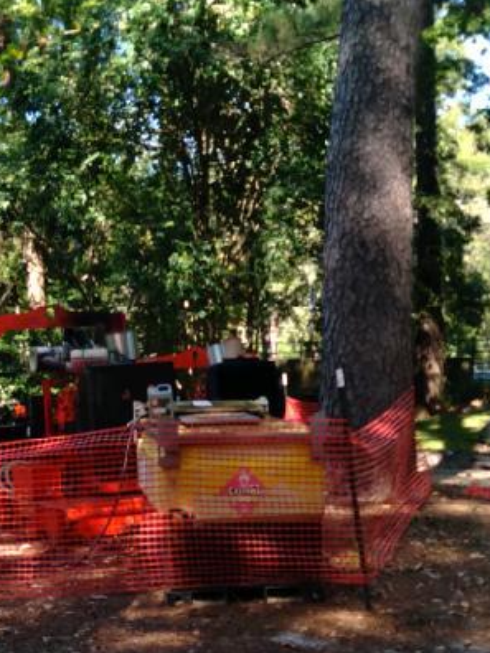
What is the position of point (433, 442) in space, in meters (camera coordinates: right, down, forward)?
(2.91, 1.83, 18.38)

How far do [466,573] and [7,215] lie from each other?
38.0 feet

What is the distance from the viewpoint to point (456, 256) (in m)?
23.3

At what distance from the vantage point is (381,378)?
10472mm

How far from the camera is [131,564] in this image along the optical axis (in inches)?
328

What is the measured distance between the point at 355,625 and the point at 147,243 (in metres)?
11.0

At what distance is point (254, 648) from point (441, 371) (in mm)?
16723

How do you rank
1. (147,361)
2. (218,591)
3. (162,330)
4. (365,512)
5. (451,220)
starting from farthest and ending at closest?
(451,220)
(162,330)
(147,361)
(365,512)
(218,591)

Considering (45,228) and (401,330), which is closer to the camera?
(401,330)

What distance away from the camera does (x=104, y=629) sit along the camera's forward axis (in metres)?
6.98

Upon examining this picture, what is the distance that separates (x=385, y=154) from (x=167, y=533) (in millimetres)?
4403

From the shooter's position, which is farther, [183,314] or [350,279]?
[183,314]

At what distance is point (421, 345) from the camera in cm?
2288

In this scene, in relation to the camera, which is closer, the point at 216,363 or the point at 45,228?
the point at 216,363

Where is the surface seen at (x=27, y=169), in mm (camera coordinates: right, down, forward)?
(-3275, -2338, 17799)

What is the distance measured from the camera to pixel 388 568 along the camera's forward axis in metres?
8.32

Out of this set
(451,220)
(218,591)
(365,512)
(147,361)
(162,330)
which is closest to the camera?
(218,591)

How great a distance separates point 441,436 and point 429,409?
3400 millimetres

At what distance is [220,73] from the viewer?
17.7 m

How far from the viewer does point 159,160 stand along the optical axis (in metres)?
18.5

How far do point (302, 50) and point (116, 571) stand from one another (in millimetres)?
9914

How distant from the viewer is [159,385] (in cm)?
1041

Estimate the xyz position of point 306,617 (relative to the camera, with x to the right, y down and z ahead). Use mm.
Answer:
(389, 1836, 7278)
